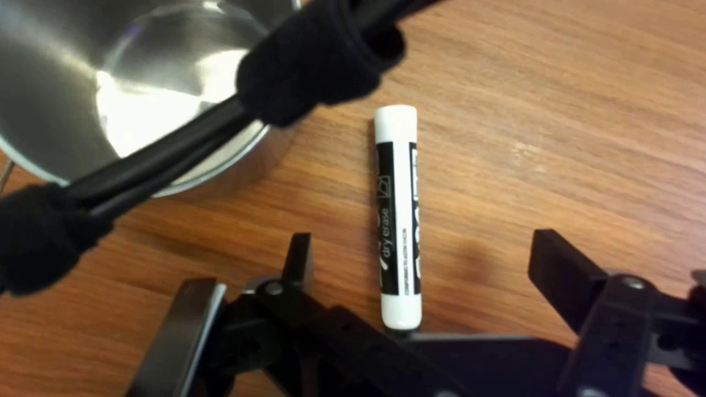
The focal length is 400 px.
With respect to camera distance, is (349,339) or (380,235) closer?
(349,339)

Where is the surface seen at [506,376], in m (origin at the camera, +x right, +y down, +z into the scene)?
(0.031, 0.037, 0.084)

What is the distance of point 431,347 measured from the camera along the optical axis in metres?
0.09

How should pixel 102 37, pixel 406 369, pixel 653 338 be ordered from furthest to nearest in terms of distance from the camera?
pixel 102 37 → pixel 653 338 → pixel 406 369

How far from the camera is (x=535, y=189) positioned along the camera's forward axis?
0.20 meters

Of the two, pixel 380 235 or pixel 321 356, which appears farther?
pixel 380 235

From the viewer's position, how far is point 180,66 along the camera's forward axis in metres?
0.19

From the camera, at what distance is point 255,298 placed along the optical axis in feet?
0.36

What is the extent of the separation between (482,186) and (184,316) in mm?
151

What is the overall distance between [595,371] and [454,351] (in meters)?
0.03

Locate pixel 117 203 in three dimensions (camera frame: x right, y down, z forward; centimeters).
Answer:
(-5.5, 0.1, 9.4)

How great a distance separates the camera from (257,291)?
0.369 feet

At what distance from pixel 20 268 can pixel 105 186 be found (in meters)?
0.02

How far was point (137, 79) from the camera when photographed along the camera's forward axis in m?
0.18

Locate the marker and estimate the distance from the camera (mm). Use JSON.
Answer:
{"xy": [400, 209], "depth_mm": 175}

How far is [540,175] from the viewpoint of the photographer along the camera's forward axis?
20.4 cm

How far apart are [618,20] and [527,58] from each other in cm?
5.5

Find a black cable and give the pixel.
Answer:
[166, 154]

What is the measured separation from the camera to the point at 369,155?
7.75 inches
